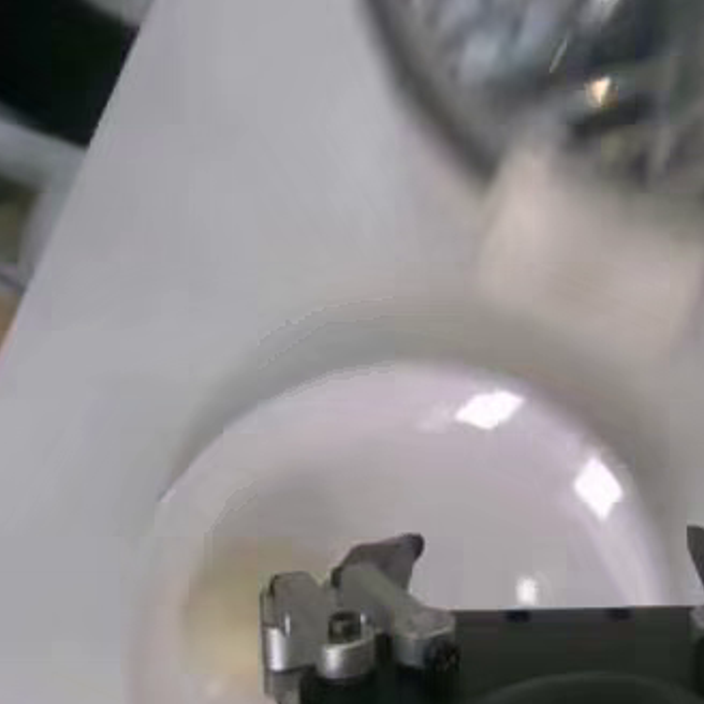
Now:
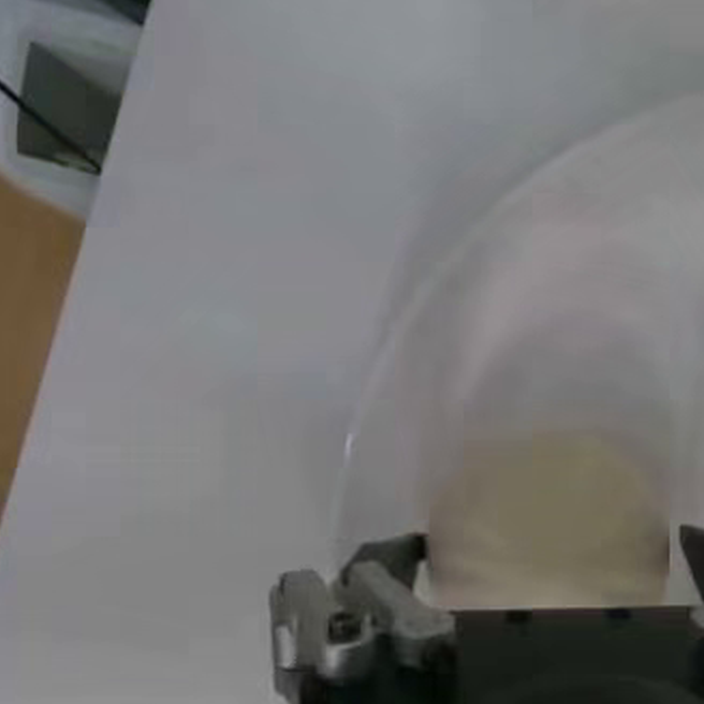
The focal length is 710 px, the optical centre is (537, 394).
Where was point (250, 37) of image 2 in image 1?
[99, 293]
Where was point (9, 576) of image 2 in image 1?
out of view
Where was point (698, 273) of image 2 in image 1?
[358, 461]
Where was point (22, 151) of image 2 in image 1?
out of view
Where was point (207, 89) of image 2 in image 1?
[68, 322]
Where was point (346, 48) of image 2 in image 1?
[161, 306]
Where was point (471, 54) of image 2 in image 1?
[239, 318]
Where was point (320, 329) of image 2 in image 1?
[129, 475]
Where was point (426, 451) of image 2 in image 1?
[185, 556]
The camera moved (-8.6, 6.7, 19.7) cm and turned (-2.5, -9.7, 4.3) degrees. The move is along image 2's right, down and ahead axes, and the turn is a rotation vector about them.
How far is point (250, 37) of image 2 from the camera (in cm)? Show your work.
In image 1: (99, 293)
Lens distortion: small
Without the rotation = (99, 293) rotated by (2.5, 9.7, -4.3) degrees = (242, 297)
Disparity in y = 297 - 37 = 260 px
Pixels from centre = 297 - 394 = -97 px
Depth = (focal length × move down - pixels from centre × move ahead) / disparity = (710 × 6.7 - (-97) × 19.7) / 260 = (4757 - (-1910.9)) / 260 = 6667.9 / 260 = 25.6 cm
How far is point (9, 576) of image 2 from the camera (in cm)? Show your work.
In image 1: out of view, so can't triangulate
Depth by eye ≈ 25.4 cm
